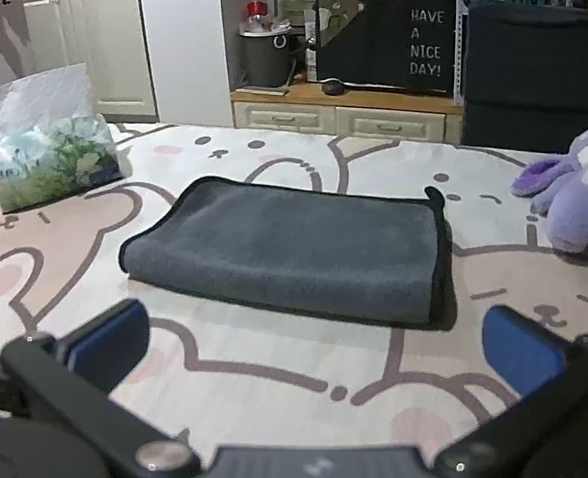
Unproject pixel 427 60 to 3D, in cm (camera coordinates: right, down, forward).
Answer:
(57.2, -76.0, 208.0)

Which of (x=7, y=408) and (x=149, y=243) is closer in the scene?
(x=7, y=408)

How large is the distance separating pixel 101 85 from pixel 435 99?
175.4 cm

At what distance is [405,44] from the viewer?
6.808 feet

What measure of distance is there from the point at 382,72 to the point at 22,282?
1984 mm

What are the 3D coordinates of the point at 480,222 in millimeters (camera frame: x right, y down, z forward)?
(202, -16, 535)

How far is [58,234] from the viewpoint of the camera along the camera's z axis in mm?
567

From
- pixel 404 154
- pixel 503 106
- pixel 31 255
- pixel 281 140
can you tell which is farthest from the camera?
pixel 503 106

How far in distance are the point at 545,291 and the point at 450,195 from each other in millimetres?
183

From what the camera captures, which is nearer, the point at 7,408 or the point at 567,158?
the point at 7,408

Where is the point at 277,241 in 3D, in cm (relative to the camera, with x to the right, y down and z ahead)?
(-1.6, 0.3, 51.3)

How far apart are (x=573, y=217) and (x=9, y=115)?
670 millimetres

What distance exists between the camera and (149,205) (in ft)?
1.994

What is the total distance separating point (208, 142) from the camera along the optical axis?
0.745 metres

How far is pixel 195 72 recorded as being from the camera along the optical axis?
235.9 centimetres

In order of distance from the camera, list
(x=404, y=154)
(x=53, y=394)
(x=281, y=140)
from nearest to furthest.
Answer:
(x=53, y=394), (x=404, y=154), (x=281, y=140)

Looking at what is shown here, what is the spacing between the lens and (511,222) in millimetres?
527

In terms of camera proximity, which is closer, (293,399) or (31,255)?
(293,399)

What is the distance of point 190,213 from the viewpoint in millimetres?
569

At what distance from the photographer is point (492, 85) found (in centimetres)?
116.6

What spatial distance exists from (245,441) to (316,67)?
216.4cm

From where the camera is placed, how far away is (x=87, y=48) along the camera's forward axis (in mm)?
2474

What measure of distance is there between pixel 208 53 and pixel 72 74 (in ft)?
5.850
